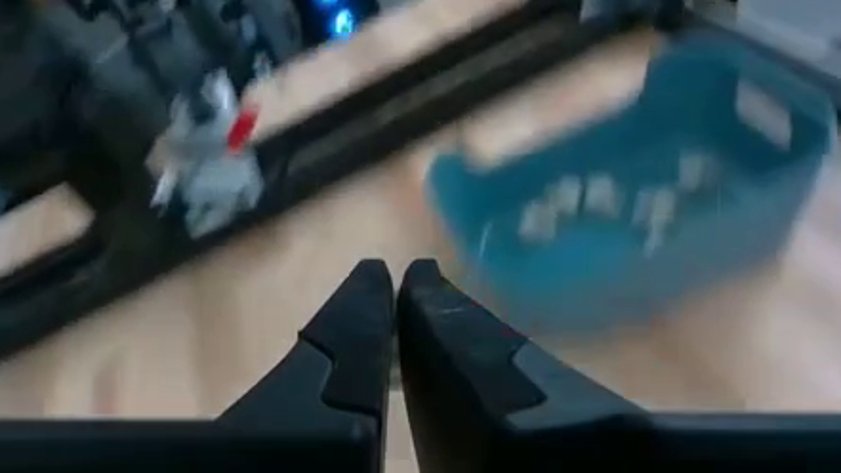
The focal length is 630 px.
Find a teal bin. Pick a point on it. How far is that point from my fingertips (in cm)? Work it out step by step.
Where the fingertips would meet: at (406, 299), depth ~ 10.9 cm
Teal bin: at (716, 145), depth ~ 31.4 cm
Forward = object depth - fingertip depth = 31.4 - 10.9 = 20.5 cm
Right of the fingertips ~ 17.7 cm
Down from the fingertips ~ -4.2 cm
Total distance = sqrt(forward**2 + right**2 + down**2) = sqrt(20.5**2 + 17.7**2 + (-4.2)**2) = 27.4 cm
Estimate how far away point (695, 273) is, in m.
0.26
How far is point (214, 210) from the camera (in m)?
0.42
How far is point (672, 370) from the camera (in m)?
0.26
